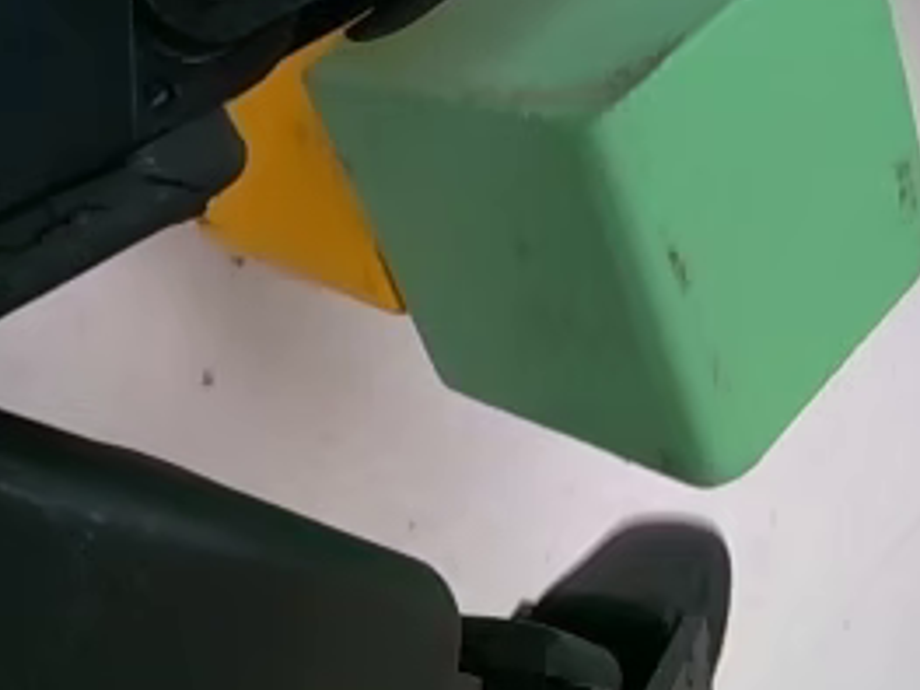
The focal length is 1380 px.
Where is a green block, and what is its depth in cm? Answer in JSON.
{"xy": [638, 169], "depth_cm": 12.4}
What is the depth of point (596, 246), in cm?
12.9
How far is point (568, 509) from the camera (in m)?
0.353
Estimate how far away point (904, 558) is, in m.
0.463
